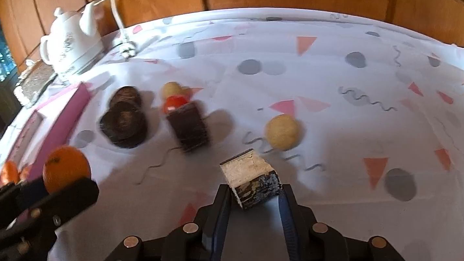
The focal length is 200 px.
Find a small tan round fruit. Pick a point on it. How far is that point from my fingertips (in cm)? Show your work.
Where the fingertips would meet: pixel (255, 191), depth ≈ 12.9 cm
Small tan round fruit: pixel (283, 130), depth ≈ 14.3 cm
Ahead = object depth - fingertip depth = 14.3 - 12.9 = 1.4 cm
Right of the fingertips ≈ 2.0 cm
Down from the fingertips ≈ -4.1 cm
Distance = √(ahead² + right² + down²) = √(1.4² + 2.0² + (-4.1)²) = 4.8 cm
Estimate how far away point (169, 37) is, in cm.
34.2
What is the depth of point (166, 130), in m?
0.17
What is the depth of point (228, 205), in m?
0.11
